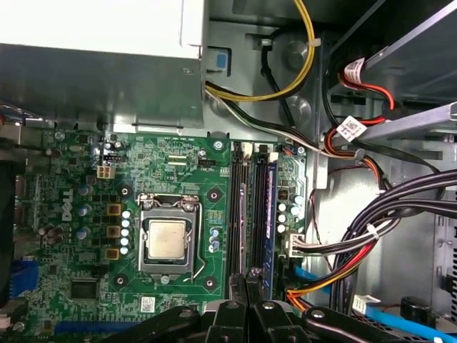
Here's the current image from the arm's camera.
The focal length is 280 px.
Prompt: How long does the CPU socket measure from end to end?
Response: About 0.069 m, I think.

